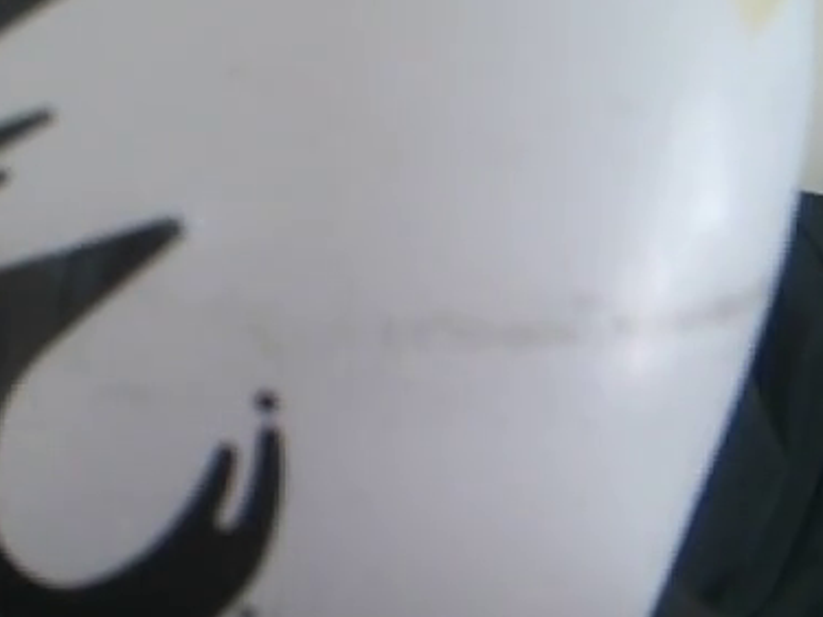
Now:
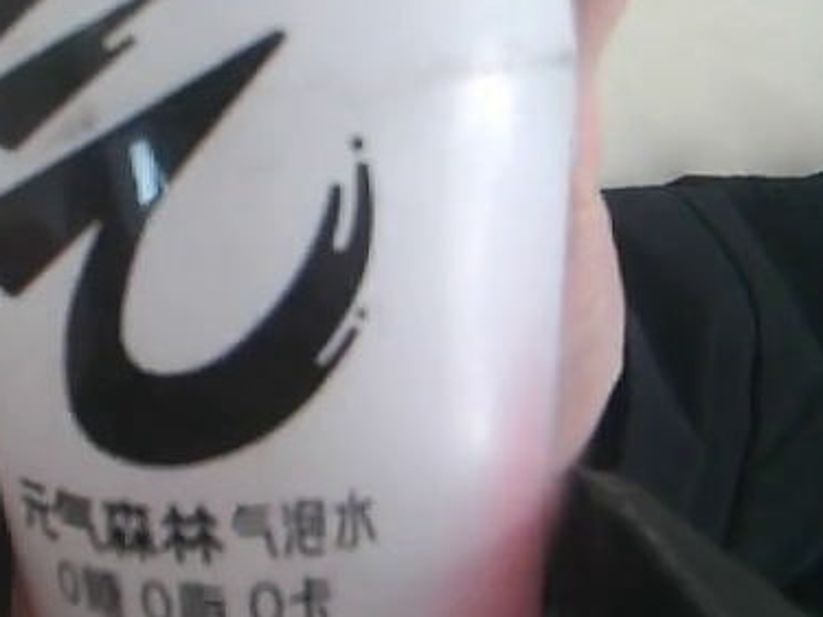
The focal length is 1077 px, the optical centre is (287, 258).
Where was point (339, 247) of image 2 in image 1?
moved
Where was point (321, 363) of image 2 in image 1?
moved
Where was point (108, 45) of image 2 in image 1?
moved
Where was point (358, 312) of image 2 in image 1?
moved
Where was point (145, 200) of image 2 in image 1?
moved
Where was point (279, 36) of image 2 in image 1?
moved
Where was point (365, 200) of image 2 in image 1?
moved
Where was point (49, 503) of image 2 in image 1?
moved
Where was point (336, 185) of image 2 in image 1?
moved
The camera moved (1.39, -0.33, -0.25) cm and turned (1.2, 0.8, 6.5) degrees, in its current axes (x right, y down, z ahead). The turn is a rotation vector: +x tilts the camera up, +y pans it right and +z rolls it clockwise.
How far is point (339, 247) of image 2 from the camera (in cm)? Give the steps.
Match in image 1: it moved, so can't triangulate
Depth by eye ≈ 8.1 cm
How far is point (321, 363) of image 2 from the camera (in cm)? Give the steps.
Match in image 1: it moved, so can't triangulate
Depth by eye ≈ 8.3 cm
